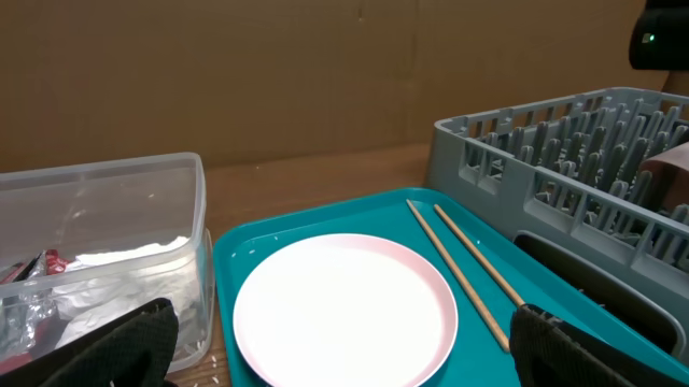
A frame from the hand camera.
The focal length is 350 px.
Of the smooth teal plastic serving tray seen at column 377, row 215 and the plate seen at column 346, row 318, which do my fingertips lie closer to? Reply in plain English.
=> Of the two candidates, the smooth teal plastic serving tray seen at column 377, row 215 and the plate seen at column 346, row 318, the one nearest the TCP is the plate.
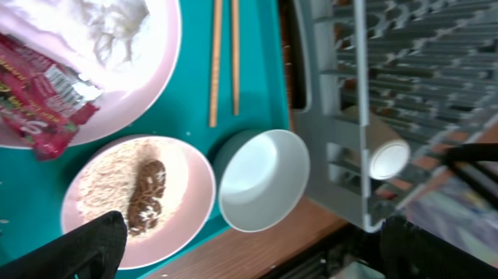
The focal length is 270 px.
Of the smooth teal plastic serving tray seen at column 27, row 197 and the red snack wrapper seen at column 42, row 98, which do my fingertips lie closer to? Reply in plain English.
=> Of the two candidates, the smooth teal plastic serving tray seen at column 27, row 197 and the red snack wrapper seen at column 42, row 98, the one nearest the TCP is the red snack wrapper.
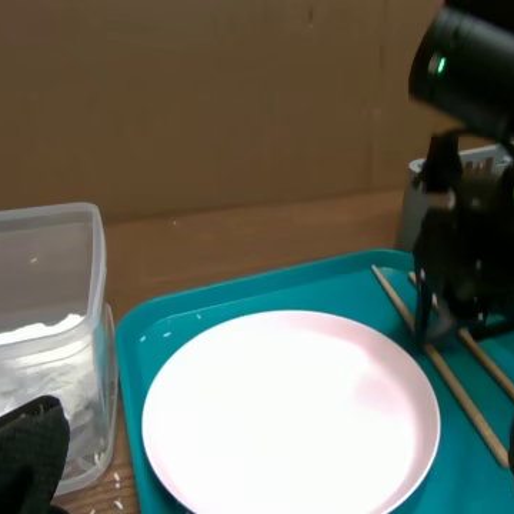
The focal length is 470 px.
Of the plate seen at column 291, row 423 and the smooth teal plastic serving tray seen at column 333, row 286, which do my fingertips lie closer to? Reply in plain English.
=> Of the two candidates, the plate seen at column 291, row 423 and the smooth teal plastic serving tray seen at column 333, row 286, the one nearest the TCP is the plate.
